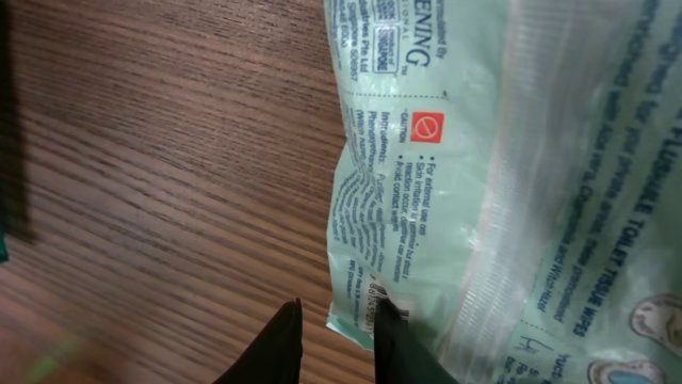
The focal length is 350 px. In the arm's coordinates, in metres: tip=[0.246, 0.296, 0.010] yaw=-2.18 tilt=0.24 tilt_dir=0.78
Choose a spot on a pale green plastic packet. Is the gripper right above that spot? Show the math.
Pale green plastic packet: at (505, 214)
Going straight down, the gripper lands at: (352, 272)
Offset right in the picture ≈ 0.040 m
Offset up in the picture ≈ 0.032 m
Picture right, in the arm's axes = (cos(yaw), sin(yaw)) = (cos(-2.18), sin(-2.18)) = (-0.572, -0.820)
Picture up, in the arm's axes = (-sin(yaw), cos(yaw)) = (0.820, -0.572)
Move = offset right × picture right + offset up × picture up = 0.040 × (-0.572, -0.820) + 0.032 × (0.820, -0.572) = (0.003, -0.051) m
New position = tip + move = (0.246, 0.296) + (0.003, -0.051) = (0.249, 0.245) m
Distance to move = √(0.003² + (-0.051)²) = 0.051 m
Lined up (within 0.02 m)? 0.051 ≥ 0.02, so no
